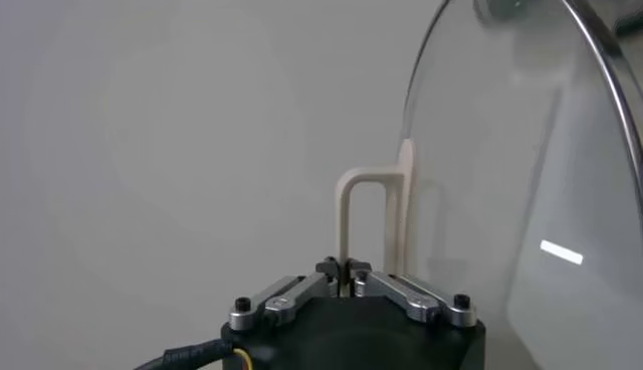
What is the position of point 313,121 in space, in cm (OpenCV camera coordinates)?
(-1.8, -11.1, 55.0)

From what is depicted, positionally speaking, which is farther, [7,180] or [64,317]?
[64,317]

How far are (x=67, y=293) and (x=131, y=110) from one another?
1.320ft

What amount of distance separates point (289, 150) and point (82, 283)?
502 mm

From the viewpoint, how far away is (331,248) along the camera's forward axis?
0.603m

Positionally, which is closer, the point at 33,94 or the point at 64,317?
the point at 33,94

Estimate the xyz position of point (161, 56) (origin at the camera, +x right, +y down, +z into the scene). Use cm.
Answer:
(-27.1, -21.7, 54.2)

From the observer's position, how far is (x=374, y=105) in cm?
53.5

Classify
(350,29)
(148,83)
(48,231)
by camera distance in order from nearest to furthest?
(350,29), (148,83), (48,231)

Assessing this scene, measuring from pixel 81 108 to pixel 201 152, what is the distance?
0.724 feet

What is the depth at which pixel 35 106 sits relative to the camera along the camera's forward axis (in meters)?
0.566

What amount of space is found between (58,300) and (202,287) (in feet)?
0.997

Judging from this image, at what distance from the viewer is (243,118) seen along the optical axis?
21.96 inches

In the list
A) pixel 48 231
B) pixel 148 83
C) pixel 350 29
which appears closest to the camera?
pixel 350 29

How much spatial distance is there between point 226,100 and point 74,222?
1.250ft

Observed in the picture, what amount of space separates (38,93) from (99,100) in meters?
0.103

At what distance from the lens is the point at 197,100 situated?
555 mm

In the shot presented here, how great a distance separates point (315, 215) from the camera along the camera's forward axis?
59.1 cm

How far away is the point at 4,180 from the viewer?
1.958ft

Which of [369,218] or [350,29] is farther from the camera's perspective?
[369,218]

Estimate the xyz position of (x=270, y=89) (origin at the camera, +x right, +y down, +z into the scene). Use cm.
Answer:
(-8.9, -16.1, 54.3)

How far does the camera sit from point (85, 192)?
1.980ft

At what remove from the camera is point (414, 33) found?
50.3cm
